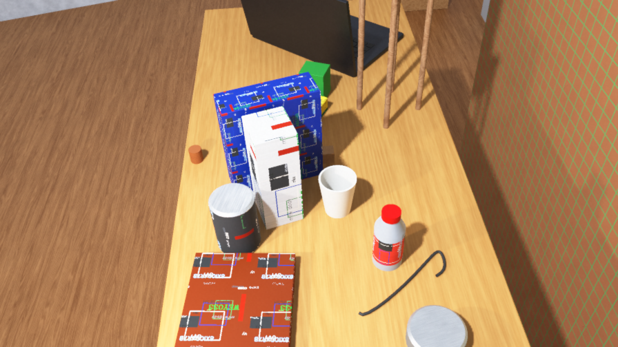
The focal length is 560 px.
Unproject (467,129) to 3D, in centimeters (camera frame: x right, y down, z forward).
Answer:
(54.0, -14.9, 191.7)

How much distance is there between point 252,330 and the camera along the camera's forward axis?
32.51 inches

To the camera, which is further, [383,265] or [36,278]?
[36,278]

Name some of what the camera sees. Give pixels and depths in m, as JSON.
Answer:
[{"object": "box", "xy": [274, 166], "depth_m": 0.896}, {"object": "cap", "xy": [196, 154], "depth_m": 1.104}, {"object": "laptop", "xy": [316, 31], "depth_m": 1.272}, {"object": "cup", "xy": [337, 181], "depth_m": 1.007}]

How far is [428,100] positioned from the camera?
1238 millimetres

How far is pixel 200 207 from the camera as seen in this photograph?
1036 mm

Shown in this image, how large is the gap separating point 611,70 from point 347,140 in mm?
503

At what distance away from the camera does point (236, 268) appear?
2.978ft

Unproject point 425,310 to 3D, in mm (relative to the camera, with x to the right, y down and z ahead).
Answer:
(170, 201, 824)

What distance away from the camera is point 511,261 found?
1601 mm

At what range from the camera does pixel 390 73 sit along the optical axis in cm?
108.0

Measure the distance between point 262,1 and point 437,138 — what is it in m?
0.527

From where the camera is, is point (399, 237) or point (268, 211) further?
point (268, 211)

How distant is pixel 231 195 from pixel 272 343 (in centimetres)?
23.9

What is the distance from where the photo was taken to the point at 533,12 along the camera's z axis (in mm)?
1340

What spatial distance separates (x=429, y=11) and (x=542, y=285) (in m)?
0.765

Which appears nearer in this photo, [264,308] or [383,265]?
[264,308]

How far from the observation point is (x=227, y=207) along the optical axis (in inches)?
34.81
